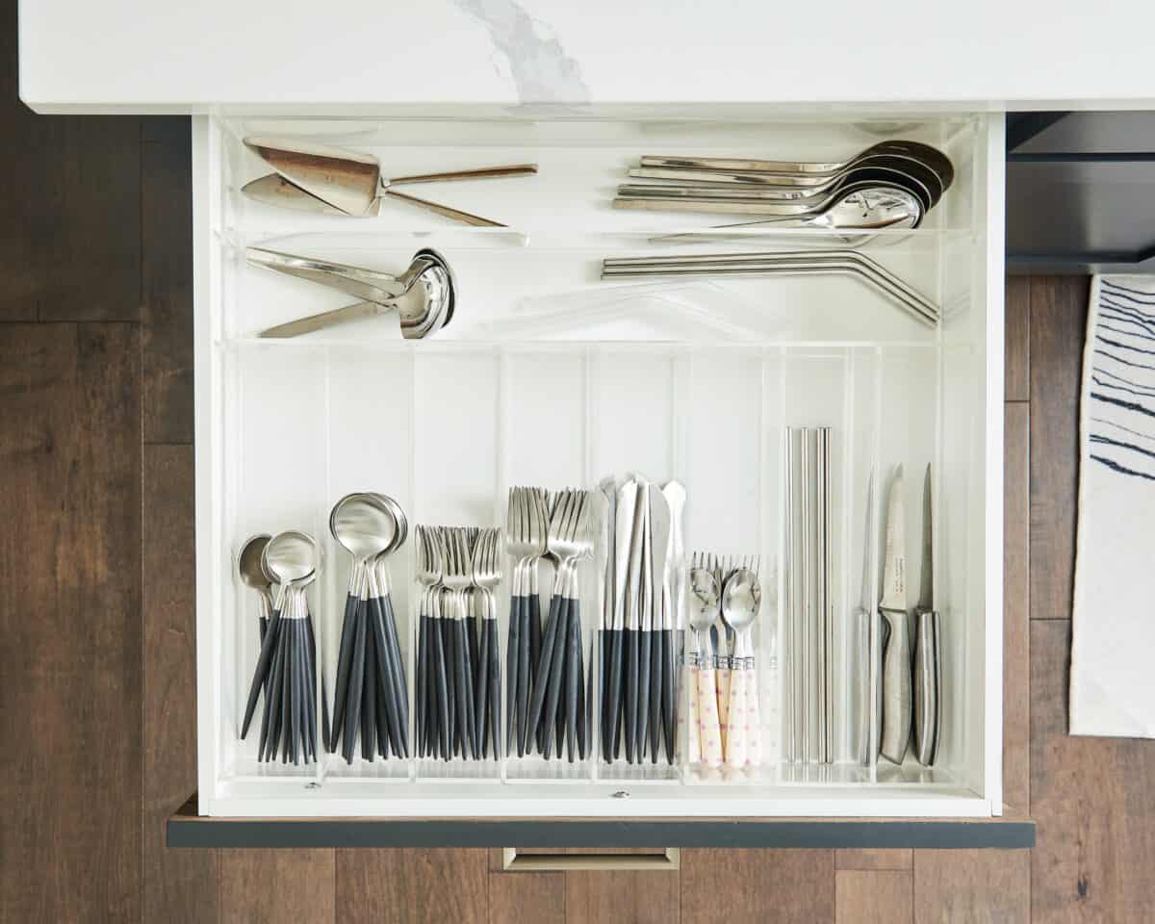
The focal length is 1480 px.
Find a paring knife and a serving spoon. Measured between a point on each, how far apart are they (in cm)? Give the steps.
Paring knife: pixel (895, 629), depth ≈ 114.2 cm
Serving spoon: pixel (812, 166), depth ≈ 114.8 cm
Offset across the image ≈ 36.4 cm
Depth offset = 114.8 - 114.2 = 0.6 cm
Straight-line distance = sqrt(offset across the image^2 + depth offset^2) = sqrt(36.4^2 + 0.6^2) = 36.4 cm
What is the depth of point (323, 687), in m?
1.143
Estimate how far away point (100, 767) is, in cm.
134.0
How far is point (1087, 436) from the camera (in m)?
1.364
